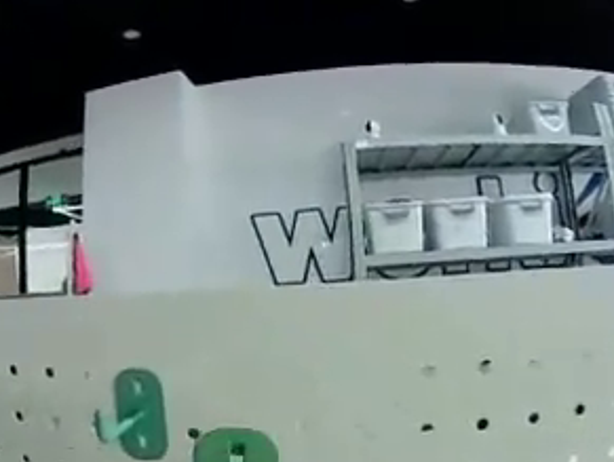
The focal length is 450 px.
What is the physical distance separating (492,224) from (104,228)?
221.1cm

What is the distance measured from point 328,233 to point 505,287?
2.49 meters

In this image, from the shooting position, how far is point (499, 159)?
8.176ft

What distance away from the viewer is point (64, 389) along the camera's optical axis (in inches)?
7.26

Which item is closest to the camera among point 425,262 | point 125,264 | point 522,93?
point 425,262

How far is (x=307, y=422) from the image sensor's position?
0.578ft

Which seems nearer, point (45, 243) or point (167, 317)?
point (167, 317)

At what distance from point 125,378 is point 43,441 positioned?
2.63 inches

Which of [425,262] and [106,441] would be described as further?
[425,262]

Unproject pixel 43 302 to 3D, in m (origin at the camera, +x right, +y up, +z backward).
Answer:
(-0.129, -0.034, -0.191)

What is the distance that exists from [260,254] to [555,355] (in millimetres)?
2536

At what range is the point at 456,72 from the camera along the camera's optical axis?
9.160 ft

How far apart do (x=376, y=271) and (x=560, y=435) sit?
2.23 metres

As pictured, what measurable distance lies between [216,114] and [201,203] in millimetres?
626

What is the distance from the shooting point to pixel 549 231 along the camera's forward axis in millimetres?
2044

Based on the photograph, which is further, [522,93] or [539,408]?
[522,93]

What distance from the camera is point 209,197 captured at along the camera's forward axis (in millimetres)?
2747

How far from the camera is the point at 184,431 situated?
17.9 cm

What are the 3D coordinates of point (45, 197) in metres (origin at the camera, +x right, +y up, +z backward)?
(-2.278, 0.344, -3.447)

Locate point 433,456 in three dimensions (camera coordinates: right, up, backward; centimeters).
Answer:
(5.9, -9.5, -17.1)

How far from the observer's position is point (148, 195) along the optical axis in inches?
100.72

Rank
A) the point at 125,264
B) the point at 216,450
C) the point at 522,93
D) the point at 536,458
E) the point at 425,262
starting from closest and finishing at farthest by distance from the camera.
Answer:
the point at 216,450 → the point at 536,458 → the point at 425,262 → the point at 125,264 → the point at 522,93

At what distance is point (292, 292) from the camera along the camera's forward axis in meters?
0.18
